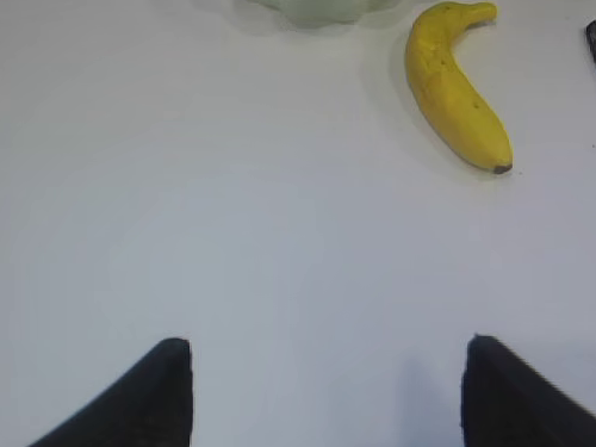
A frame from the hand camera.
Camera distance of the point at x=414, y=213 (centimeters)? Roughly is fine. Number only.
41
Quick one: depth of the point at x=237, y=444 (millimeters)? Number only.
326
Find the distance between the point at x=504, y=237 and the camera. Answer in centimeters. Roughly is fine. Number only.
40
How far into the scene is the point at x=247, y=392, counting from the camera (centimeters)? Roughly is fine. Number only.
34
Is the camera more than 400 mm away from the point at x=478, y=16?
yes
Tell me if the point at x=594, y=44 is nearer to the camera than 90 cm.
yes
